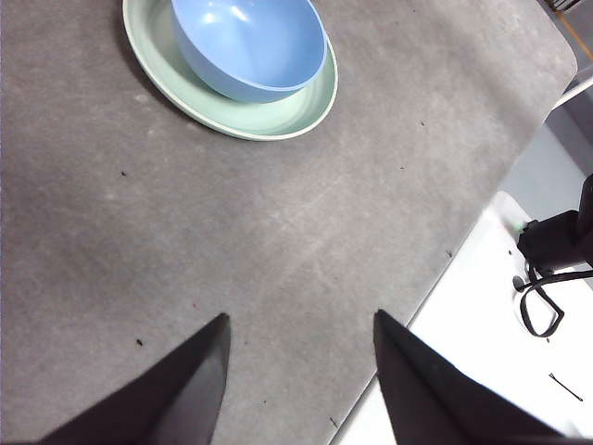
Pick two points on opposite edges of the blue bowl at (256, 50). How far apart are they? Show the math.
True span ≈ 13.0 cm
Edges: (181, 51), (326, 51)
Span in pixels = 326 - 181 = 145 px
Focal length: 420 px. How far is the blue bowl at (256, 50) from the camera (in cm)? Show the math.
Depth = focal length * true span / span in pixels = 420 * 13.0 / 145 = 37.7 cm
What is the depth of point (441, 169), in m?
0.499
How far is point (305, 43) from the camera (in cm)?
40.0
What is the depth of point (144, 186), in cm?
31.7
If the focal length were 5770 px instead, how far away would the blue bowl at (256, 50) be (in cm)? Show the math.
Depth = focal length * true span / span in pixels = 5770 * 13.0 / 145 = 517.3 cm
